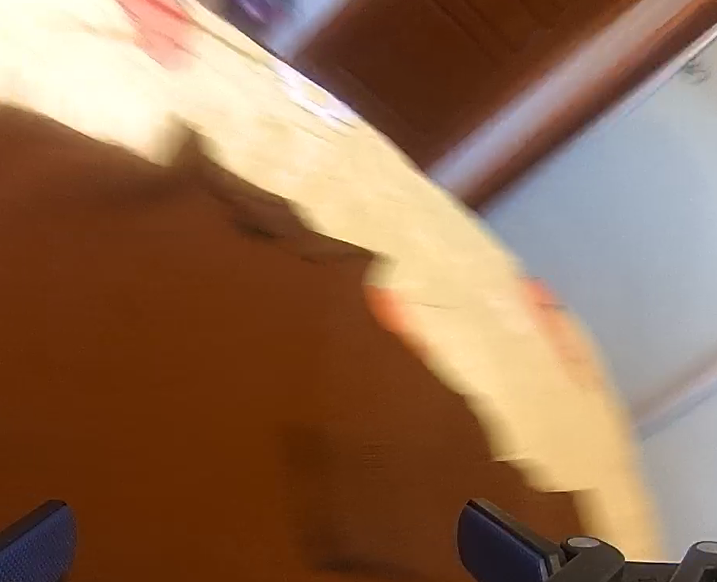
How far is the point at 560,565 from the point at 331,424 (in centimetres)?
18.5

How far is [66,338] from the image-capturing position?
0.19m

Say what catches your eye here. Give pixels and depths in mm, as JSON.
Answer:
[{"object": "pale wardrobe panel", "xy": [710, 218], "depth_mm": 1065}, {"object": "brown garment", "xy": [55, 312], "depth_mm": 190}]

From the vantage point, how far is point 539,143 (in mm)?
1499

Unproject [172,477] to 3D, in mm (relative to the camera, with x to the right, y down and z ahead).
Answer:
(-63, 63, 187)

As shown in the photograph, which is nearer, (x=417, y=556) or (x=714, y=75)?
(x=417, y=556)

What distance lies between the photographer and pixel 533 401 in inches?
20.06

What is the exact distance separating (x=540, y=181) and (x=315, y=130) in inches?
44.41

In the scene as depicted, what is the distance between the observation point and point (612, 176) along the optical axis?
133.3cm

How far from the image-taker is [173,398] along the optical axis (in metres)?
0.21

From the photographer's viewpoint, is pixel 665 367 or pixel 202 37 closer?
pixel 202 37

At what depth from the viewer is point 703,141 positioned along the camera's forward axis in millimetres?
1162

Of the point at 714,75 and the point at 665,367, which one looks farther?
the point at 714,75

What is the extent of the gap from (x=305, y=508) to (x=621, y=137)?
1419 mm

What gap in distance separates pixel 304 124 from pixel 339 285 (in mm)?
201

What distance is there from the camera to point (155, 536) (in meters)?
0.17

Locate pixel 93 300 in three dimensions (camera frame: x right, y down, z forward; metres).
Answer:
(-0.099, 0.002, 0.207)

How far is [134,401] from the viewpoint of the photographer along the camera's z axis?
0.638 ft
